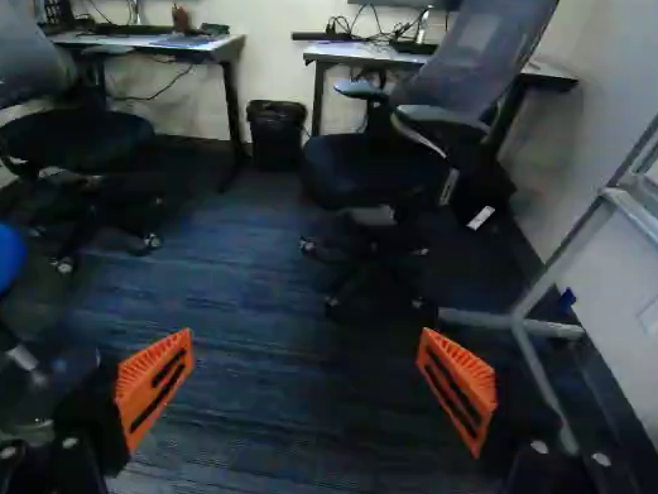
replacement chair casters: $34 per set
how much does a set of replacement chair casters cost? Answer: a set costs $34.
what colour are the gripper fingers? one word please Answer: orange
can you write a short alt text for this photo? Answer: a robot gripper's view of an office floor with rolling chairs and desks against the wall.
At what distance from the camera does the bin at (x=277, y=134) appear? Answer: 1.93 m
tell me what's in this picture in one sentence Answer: two gripper fingers reach out over a dark carpet in an office, with desks, swivel chairs, a small black bin and a metal frame on the right.
